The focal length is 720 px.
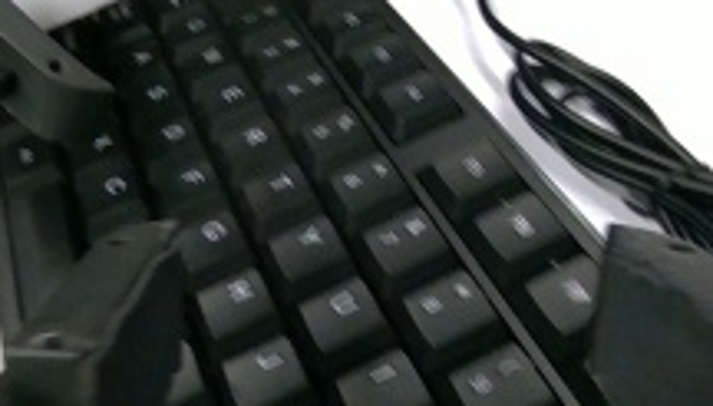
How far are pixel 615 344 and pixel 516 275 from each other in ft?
0.168

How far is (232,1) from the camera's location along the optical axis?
200 millimetres

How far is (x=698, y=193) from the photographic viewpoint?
16.1 cm

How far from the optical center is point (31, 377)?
66 millimetres

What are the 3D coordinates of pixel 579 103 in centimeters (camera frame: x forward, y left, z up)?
(19.7, -6.0, 2.7)

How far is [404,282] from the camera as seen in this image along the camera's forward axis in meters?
0.148

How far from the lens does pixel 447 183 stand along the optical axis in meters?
0.160

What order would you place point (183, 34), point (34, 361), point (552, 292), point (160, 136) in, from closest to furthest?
1. point (34, 361)
2. point (552, 292)
3. point (160, 136)
4. point (183, 34)

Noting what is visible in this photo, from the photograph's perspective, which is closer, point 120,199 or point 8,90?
point 8,90

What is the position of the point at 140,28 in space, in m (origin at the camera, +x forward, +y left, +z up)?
(0.223, 0.068, 0.055)

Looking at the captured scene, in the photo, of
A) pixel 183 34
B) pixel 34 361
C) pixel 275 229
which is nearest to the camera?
pixel 34 361

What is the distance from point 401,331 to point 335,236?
0.086 feet

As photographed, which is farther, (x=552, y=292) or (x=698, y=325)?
(x=552, y=292)

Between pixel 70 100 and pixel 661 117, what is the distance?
14.6 centimetres

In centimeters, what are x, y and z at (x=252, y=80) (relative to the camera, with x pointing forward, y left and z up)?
(20.3, 3.0, 3.5)

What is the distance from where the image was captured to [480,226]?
0.496 ft

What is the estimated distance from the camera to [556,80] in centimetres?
20.0

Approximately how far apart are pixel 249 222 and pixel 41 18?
15.8 centimetres

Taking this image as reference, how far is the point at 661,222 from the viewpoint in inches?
6.60

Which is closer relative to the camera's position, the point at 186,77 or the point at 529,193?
the point at 529,193

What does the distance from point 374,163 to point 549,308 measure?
5.4 centimetres

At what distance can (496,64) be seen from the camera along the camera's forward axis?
215 mm

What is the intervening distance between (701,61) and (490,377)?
12.3 cm
